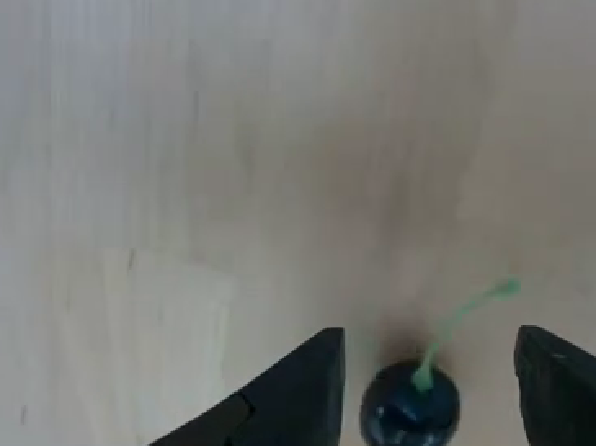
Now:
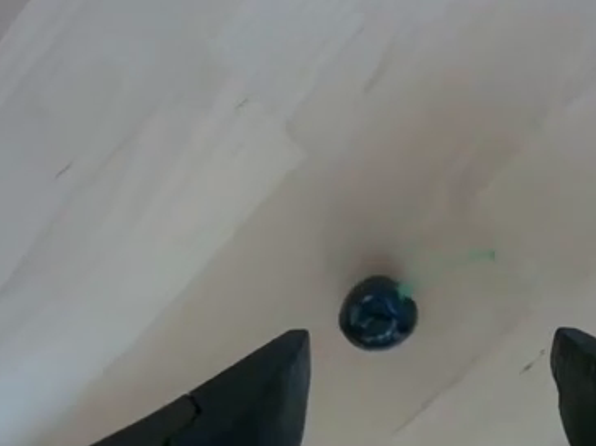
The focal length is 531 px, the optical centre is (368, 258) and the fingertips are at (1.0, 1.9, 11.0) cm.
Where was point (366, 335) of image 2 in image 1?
out of view
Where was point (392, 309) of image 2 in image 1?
[413, 415]
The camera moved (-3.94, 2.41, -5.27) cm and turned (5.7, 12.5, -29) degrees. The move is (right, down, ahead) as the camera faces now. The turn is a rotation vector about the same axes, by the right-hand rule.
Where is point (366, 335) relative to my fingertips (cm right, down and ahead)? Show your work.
Same point in image 1: out of view, so can't triangulate
Depth by eye ≈ 16.9 cm
Right of the camera = (x − centre x) × depth / focal length = (366 − 368) × 16.9 / 531 = -0.1 cm
Down from the camera = (y − centre y) × depth / focal length = (335 − 258) × 16.9 / 531 = 2.5 cm
Offset = (right, down, depth) − fingertips = (-0.1, 2.5, 16.9) − (1.0, 1.9, 11.0) = (-1.1, 0.6, 5.9) cm
Between the fingers? no
